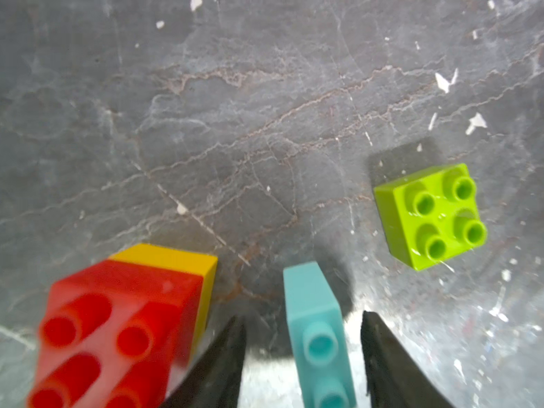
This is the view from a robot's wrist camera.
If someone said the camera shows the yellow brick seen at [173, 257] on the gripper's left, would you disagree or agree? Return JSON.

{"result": "agree"}

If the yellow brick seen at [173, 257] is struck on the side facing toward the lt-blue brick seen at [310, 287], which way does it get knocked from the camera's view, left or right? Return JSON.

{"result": "left"}

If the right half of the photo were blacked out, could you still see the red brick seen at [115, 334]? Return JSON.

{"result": "yes"}

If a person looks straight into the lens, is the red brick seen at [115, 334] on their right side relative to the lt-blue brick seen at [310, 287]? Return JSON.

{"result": "yes"}

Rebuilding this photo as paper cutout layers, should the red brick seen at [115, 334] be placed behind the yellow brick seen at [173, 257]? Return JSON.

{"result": "no"}

